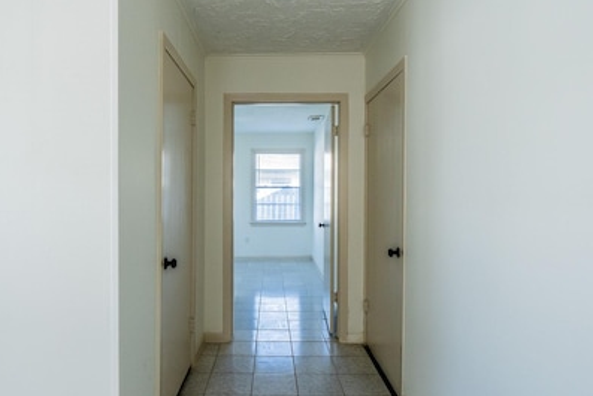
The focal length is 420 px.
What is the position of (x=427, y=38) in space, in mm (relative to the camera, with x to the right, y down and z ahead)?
(623, -767, 2046)

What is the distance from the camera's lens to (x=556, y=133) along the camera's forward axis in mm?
1136

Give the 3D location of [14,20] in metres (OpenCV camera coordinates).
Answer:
(-1.00, -0.63, 1.41)

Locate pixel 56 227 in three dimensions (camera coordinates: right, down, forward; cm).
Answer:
(-85, 11, 143)

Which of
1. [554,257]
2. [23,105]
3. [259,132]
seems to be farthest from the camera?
[259,132]

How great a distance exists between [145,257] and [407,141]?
149cm

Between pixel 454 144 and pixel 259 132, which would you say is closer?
pixel 454 144

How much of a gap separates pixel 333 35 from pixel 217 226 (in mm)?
1728

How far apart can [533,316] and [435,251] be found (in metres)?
0.72

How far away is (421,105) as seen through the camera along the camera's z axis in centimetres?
213

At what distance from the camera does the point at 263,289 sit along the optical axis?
5.35 meters

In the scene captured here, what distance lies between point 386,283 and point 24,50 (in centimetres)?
236

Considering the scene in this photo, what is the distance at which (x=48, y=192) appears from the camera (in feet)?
4.68

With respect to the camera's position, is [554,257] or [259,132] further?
[259,132]

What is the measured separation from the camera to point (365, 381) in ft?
9.17

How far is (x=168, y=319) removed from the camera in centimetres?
218

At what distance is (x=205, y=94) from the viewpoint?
339cm

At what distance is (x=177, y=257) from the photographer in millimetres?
2397

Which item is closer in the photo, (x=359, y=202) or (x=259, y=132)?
(x=359, y=202)

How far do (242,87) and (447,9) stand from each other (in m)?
1.92

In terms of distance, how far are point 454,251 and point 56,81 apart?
165 centimetres

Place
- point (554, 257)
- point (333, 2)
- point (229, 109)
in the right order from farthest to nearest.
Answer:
point (229, 109) > point (333, 2) > point (554, 257)

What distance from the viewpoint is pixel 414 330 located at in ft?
7.27
